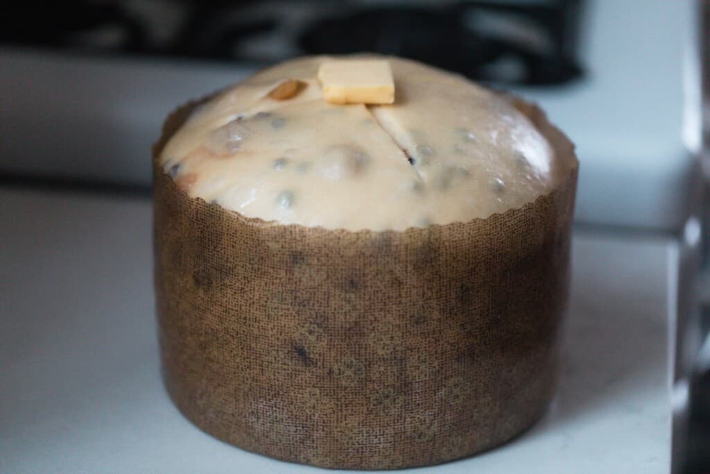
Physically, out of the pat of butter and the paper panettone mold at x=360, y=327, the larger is the paper panettone mold.
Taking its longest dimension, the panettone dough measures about 6.5 inches.
